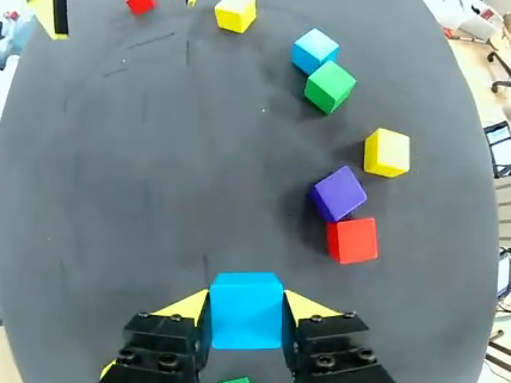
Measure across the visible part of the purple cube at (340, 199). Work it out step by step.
Actual size ≈ 3.1 cm
Endpoints: (326, 176), (349, 213)
Apparent size = sqrt((349 - 326)^2 + (213 - 176)^2) = 44 px
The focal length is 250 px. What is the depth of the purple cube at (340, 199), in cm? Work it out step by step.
Distance from the camera = focal length * actual size / apparent size = 250 * 3.1 / 44 = 17.6 cm
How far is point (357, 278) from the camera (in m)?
0.190
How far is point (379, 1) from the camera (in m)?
0.220
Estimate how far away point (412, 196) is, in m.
0.194
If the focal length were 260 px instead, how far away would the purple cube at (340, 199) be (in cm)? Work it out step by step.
Distance from the camera = focal length * actual size / apparent size = 260 * 3.1 / 44 = 18.3 cm
